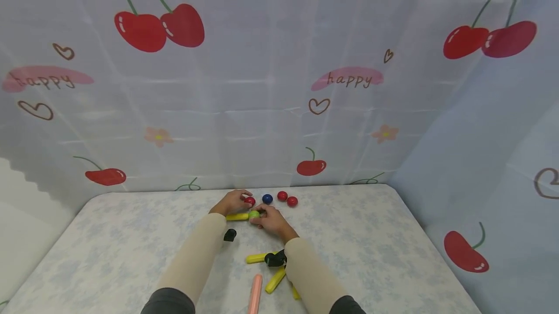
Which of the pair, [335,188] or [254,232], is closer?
[254,232]

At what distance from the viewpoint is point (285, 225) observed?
1.725 feet

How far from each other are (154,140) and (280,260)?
44.9 centimetres

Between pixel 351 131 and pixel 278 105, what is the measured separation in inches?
8.78

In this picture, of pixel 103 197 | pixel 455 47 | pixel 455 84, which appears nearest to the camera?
pixel 455 47

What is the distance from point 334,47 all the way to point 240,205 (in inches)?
18.13

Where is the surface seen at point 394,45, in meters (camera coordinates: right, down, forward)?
(0.237, -0.251, 0.423)

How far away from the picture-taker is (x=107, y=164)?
0.597 m

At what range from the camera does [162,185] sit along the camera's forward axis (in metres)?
0.667

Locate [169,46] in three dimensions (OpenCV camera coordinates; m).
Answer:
(-0.197, -0.223, 0.378)

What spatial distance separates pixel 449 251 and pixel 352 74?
1.765 ft

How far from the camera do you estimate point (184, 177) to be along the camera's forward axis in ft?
2.139

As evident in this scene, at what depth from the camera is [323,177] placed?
70.9 cm

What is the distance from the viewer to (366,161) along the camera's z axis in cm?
66.4

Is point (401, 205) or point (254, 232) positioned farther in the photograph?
point (401, 205)

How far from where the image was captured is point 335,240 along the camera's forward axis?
0.572 metres

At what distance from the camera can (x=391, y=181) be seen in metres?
0.723

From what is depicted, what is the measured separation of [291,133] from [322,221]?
0.304 m

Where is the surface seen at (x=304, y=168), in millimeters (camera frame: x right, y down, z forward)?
(86, 41, 669)

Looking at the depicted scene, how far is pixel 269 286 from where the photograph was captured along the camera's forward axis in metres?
0.468

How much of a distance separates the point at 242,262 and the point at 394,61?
622 millimetres

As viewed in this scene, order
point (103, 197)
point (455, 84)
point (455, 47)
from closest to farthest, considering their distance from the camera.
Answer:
point (455, 47), point (455, 84), point (103, 197)
